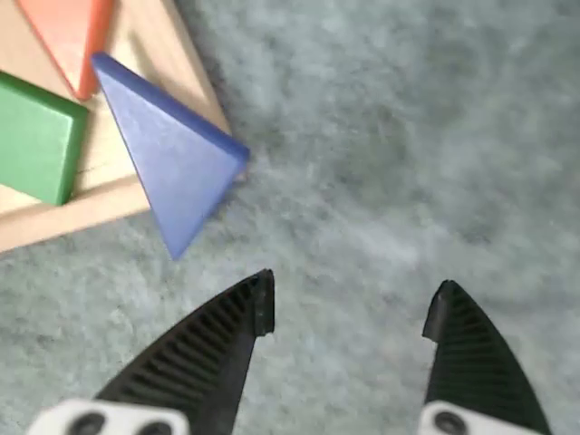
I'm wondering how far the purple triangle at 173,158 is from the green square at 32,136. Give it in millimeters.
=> 48
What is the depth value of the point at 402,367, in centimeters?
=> 18.4
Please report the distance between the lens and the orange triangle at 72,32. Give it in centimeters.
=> 11.0
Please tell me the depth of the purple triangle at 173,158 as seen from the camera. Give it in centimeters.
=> 11.6
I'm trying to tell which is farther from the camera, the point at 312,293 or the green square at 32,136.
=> point at 312,293
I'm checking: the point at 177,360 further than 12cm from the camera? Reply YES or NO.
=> NO
